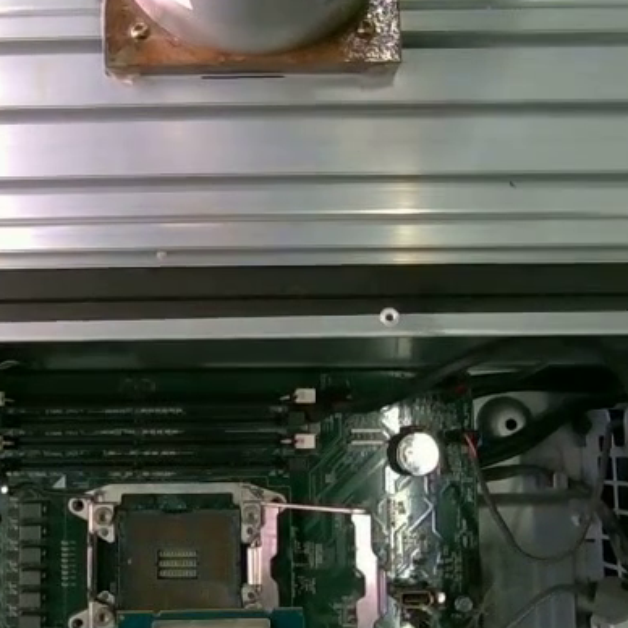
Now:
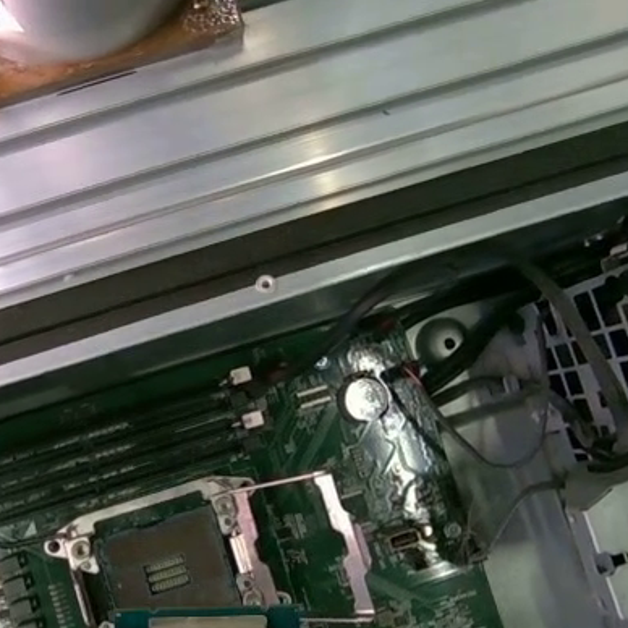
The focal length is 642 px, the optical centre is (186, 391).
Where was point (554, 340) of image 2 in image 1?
[618, 451]
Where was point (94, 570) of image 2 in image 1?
[110, 539]
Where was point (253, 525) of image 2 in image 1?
[274, 541]
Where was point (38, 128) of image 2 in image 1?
[174, 104]
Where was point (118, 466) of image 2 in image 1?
[161, 448]
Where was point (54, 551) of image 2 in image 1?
[77, 509]
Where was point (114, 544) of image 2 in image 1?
[135, 520]
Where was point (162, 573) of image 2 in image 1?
[173, 562]
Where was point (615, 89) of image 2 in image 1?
out of view
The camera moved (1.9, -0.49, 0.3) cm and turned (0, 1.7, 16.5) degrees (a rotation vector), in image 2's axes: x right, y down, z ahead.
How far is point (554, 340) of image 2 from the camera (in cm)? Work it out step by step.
Same point in image 1: (618, 451)
Lens distortion: small
With the camera's turn undone = (618, 451) rotated by (0, -1.7, -16.5) degrees = (590, 330)
Disparity in x = 590 - 554 = 36 px
Pixels from centre = 590 - 186 = 404 px
Depth = (focal length * move right - pixels from centre * move ahead) / disparity = (642 * 1.9 - 404 * 0.3) / 36 = (1219.8 - 121.2) / 36 = 1098.6 / 36 = 30.5 cm
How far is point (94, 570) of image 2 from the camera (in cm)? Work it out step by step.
Same point in image 1: (110, 539)
Lens distortion: small
With the camera's turn undone = (110, 539) rotated by (0, -1.7, -16.5) degrees = (136, 558)
Disparity in x = 136 - 94 = 42 px
Pixels from centre = 136 - 186 = -50 px
Depth = (focal length * move right - pixels from centre * move ahead) / disparity = (642 * 1.9 - (-50) * 0.3) / 42 = (1219.8 - (-15)) / 42 = 1234.8 / 42 = 29.4 cm
